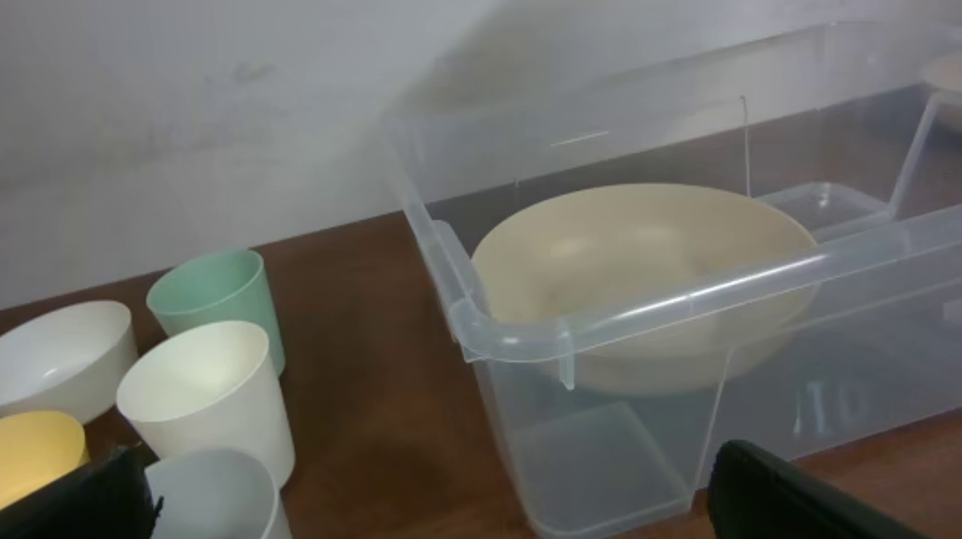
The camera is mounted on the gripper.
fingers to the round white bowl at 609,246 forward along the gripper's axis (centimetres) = 32
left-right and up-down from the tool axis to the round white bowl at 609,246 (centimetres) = right: 12; down: 10
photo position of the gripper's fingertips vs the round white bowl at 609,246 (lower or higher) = lower
